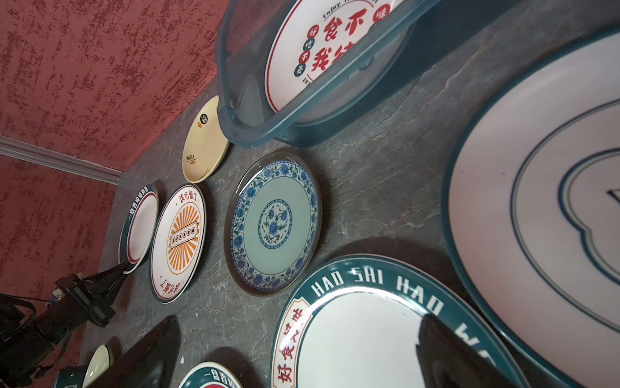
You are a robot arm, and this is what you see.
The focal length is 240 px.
**Which one is closer up, pixel [154, 262] or pixel [367, 154]?**
Pixel [367, 154].

**Report the depth value at pixel [45, 59].**
About 44.2cm.

**Between pixel [303, 39] and pixel [467, 38], which is further from where the shot was taken?**
Pixel [303, 39].

**Depth of pixel [112, 1] from the viewer?**
About 37.9cm.

**What depth does the camera see pixel [188, 72] at?**
About 51.7cm.

**Judging from the image, how far is pixel [45, 59] from pixel [188, 72]?**
About 26.3cm.

